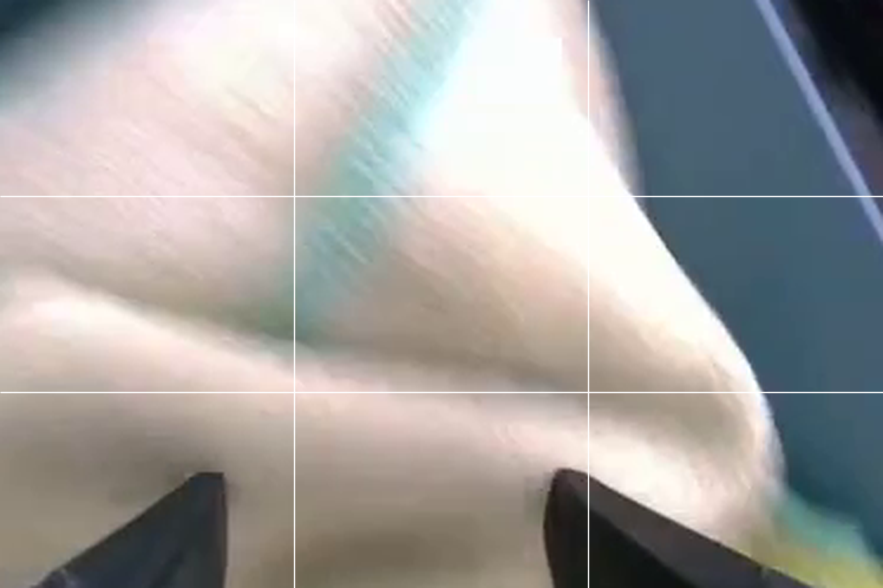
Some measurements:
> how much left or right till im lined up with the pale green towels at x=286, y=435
0.7 inches to the left
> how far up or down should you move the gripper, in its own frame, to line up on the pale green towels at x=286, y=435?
0.5 inches up
